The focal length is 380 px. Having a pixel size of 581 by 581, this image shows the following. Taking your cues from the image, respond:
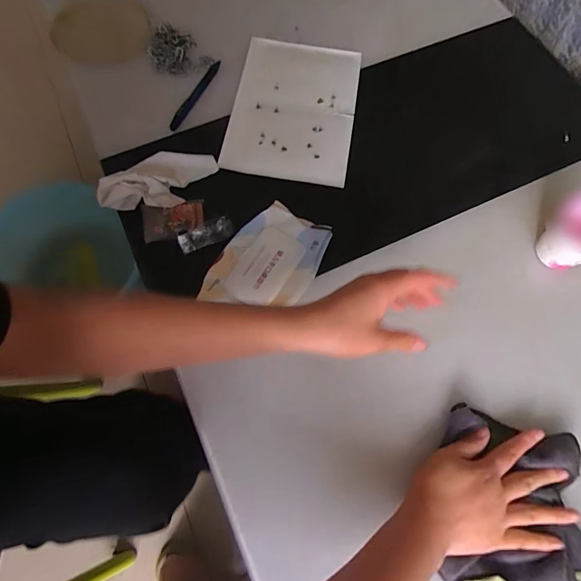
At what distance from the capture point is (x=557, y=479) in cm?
37.6

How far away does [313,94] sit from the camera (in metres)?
0.554

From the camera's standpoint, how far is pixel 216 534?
2.421ft

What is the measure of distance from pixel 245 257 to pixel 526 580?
1.369ft

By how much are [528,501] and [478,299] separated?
8.38 inches

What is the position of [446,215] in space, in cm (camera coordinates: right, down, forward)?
(20.1, -9.7, 49.4)

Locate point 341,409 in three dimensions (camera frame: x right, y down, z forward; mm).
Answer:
(56, 131, 418)

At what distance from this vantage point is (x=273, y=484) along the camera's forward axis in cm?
39.8

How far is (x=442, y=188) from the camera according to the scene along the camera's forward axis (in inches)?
20.11

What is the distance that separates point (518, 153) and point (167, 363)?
1.714 ft

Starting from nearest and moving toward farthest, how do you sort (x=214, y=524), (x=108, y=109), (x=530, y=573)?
(x=530, y=573) → (x=108, y=109) → (x=214, y=524)

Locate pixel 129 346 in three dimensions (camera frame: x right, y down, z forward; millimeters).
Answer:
(-130, 45, 307)

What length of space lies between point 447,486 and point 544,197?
38.3 cm

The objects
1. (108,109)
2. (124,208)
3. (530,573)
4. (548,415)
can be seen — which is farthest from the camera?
(108,109)

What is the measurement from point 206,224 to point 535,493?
17.70 inches

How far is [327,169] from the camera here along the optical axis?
1.685 feet

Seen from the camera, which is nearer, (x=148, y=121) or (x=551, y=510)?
(x=551, y=510)

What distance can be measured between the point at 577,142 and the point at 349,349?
0.478 metres

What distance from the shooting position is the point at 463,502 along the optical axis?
1.134 ft

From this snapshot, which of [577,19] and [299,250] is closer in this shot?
[299,250]

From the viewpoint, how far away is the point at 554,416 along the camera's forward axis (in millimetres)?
411

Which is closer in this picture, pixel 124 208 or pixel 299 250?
pixel 299 250

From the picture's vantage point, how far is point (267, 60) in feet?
1.918
